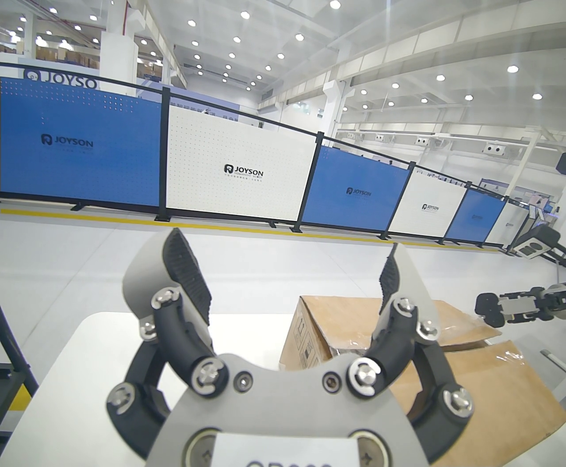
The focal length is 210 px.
(1) How far is it from the spot at (142,225) over to the spot at (489,219)? I need it in feet. Just the number.
Solution: 18.1
(2) Give the depth of the spot at (90,169) relative to the camera. I need it in feet. Just the number.
Solution: 5.6
(3) Tell me whether the spot at (83,430) is closer to the camera than the spot at (494,116). Write 1 for yes and 0 for no.
Solution: 1
(4) Measure how far the spot at (90,169) and the spot at (494,116) are from each other. I need it in feet. Just the number.
Solution: 35.8
